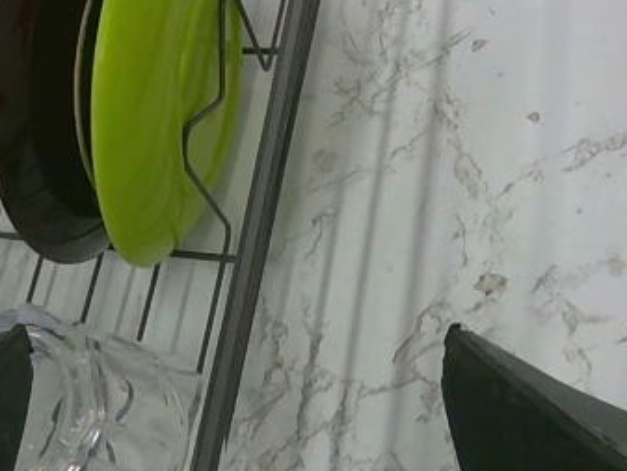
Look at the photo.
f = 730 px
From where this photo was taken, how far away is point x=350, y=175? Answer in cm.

Point x=350, y=175 sits about 34.7 cm away.

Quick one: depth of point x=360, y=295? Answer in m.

Point x=360, y=295 sits about 0.324 m away.

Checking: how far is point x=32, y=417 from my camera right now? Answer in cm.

I'd estimate 21.1 cm.

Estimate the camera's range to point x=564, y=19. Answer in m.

The camera is 0.359 m from point x=564, y=19.

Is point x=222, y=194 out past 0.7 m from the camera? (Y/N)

N.

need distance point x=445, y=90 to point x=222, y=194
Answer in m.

About 0.118 m apart.

